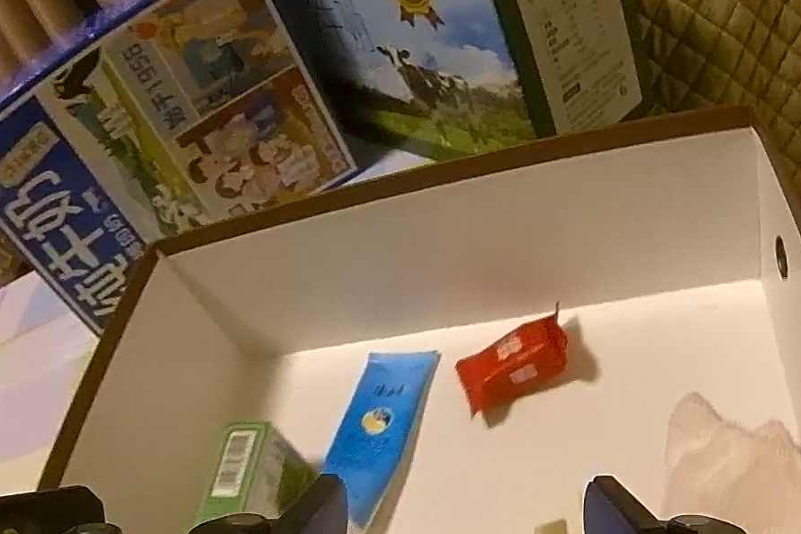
Question: Is the part of the soft white cloth at <749, 479> lost if only the right half of the frame is kept? Return JSON.
Answer: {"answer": "no"}

Question: Would a person facing the camera need to reach to their left to get the soft white cloth at <749, 479>? Return JSON.
Answer: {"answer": "yes"}

